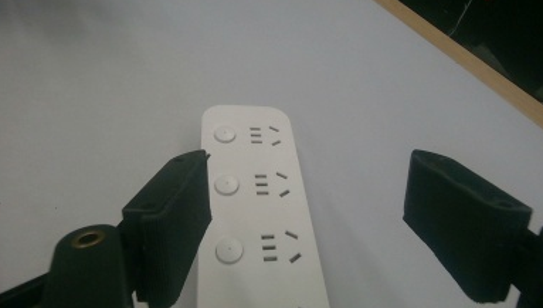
Query: Can you tell how far the power strip is from the camera? Don't use digits. It may not be in the frame, in which case answer unknown.
Result: Nineteen centimetres
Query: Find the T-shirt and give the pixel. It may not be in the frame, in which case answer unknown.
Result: unknown
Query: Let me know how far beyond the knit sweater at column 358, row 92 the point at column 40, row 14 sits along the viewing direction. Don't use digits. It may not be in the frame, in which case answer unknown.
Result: unknown
